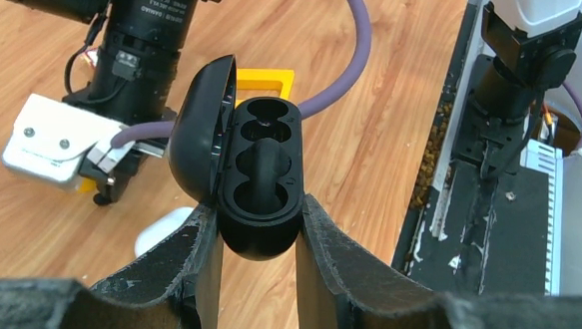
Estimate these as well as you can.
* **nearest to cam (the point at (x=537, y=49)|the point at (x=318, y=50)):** point at (x=537, y=49)
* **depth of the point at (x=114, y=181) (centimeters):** 34.9
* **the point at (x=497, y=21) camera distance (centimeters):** 44.3
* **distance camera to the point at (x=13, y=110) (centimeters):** 46.0
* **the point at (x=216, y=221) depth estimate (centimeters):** 11.5
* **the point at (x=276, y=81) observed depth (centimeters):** 51.4
